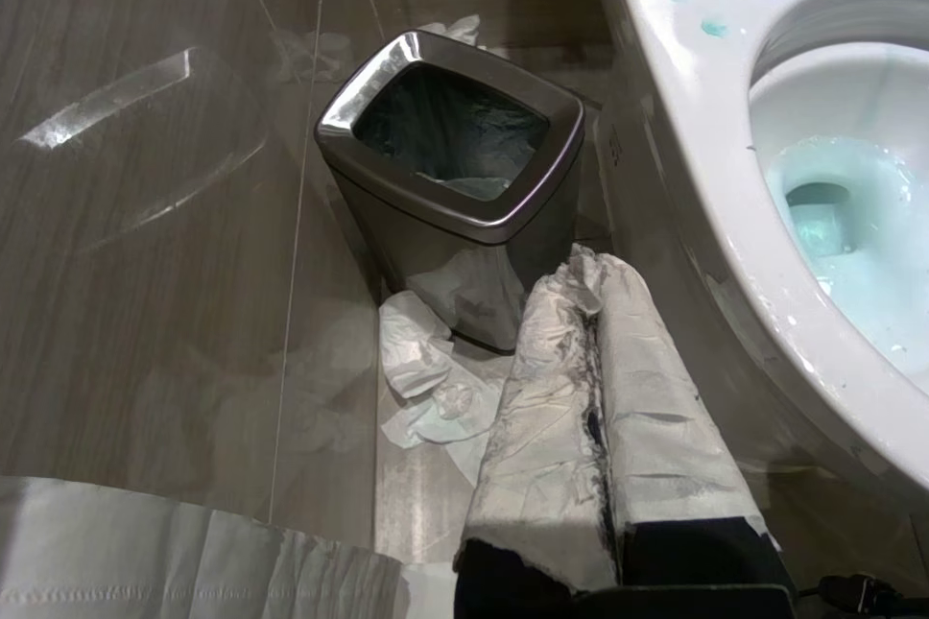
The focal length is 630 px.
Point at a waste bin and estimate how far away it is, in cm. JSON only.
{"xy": [450, 133], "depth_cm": 69.8}
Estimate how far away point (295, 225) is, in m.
0.540
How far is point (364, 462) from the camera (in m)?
0.673
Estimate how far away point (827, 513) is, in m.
0.710
